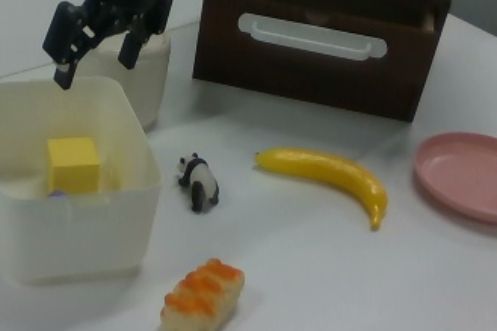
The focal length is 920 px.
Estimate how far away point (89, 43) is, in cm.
92.0
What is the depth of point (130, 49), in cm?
100.4
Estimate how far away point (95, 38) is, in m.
0.919
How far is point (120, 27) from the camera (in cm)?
94.5
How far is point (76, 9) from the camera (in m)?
0.893
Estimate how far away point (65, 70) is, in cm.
94.1
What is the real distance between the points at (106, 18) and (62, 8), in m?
0.050
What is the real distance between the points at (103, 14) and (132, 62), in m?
0.111
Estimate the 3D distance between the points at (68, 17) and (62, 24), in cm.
1.3
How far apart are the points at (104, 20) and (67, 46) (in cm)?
4.8
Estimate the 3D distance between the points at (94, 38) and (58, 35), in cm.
3.9
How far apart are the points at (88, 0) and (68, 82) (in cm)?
9.4
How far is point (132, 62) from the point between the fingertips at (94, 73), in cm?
4.5
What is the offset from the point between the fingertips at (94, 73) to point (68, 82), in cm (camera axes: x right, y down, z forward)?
-2.5, 1.1, -4.1
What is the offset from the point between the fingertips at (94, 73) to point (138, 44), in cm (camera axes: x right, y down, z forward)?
4.7, -3.1, 0.0
